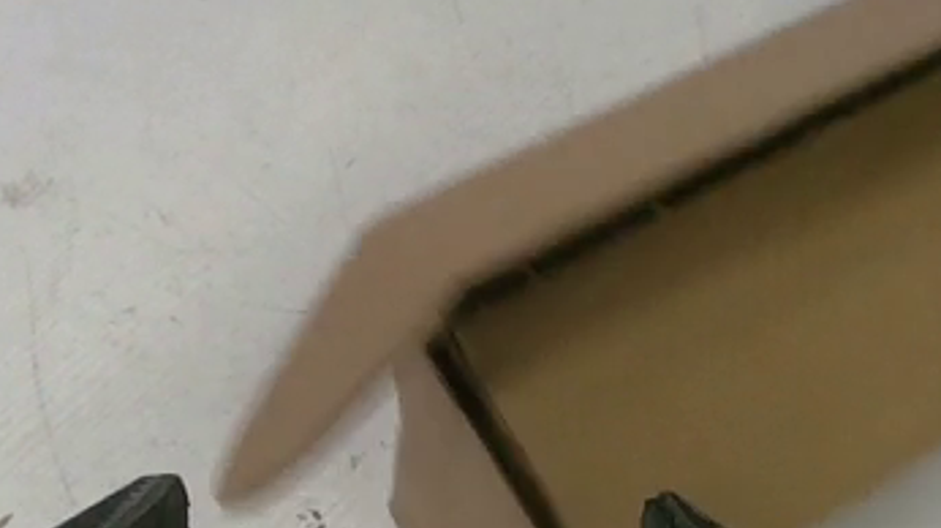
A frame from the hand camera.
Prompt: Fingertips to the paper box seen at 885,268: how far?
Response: I'd put it at 11.4 centimetres.

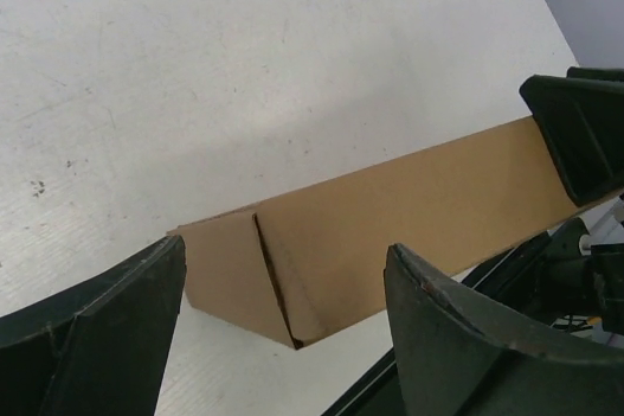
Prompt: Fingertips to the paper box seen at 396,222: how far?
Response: I'd put it at 7.3 centimetres.

